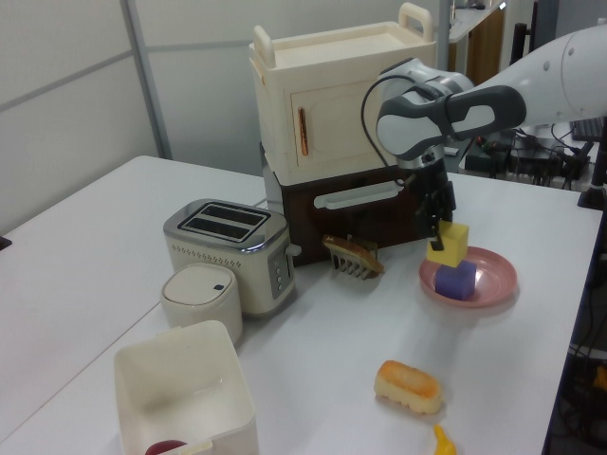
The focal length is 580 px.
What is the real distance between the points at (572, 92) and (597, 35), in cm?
6.7
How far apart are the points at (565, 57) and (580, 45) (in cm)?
2.0
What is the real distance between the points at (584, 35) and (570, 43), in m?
0.017
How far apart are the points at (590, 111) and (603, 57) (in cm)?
7.0
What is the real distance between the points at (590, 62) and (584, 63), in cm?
0.7
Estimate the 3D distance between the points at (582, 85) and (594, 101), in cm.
2.4
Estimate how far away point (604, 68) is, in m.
0.654
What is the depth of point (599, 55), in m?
0.658
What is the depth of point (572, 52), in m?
0.687
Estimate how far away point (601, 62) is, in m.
0.656
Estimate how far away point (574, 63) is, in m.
0.683
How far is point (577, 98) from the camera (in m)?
0.694
